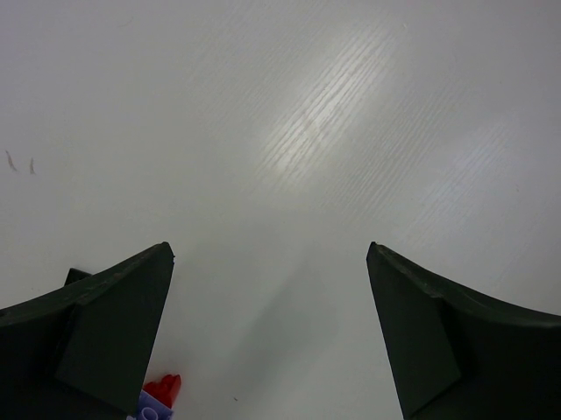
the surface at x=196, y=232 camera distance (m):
0.289
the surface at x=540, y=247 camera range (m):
0.305
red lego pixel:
x=164, y=388
